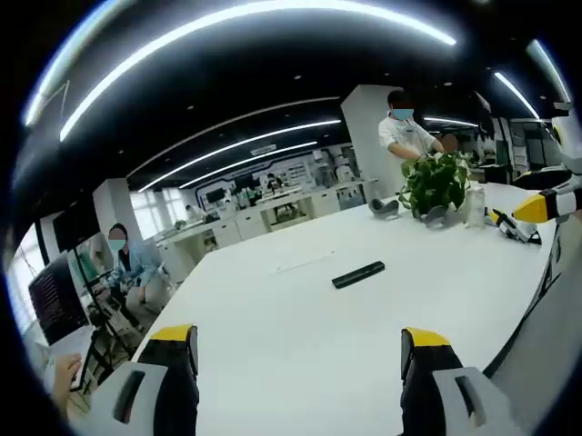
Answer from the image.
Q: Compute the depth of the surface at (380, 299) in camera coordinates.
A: 37.5 centimeters
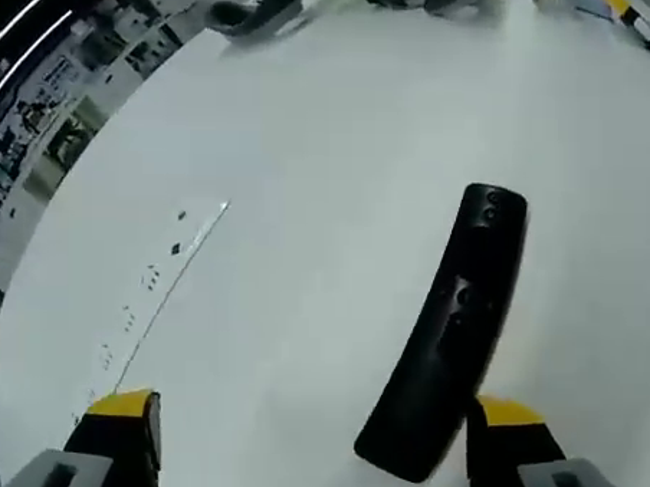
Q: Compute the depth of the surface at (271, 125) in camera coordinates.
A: 26.4 centimeters
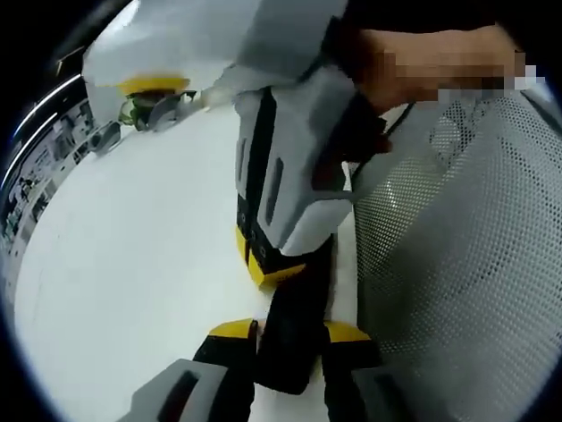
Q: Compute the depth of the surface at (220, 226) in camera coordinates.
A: 18.0 centimeters
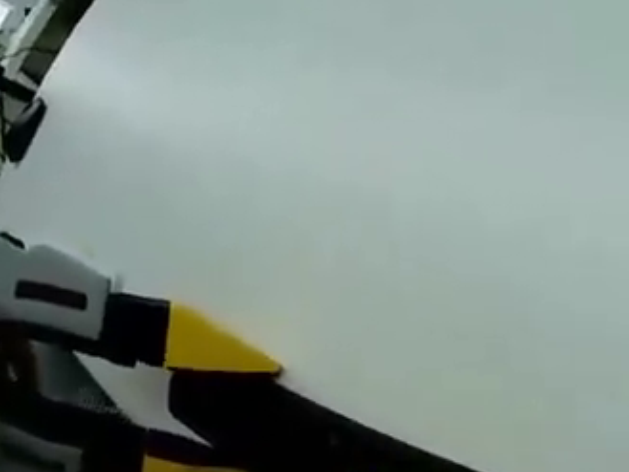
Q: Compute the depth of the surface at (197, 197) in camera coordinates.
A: 21.7 centimeters
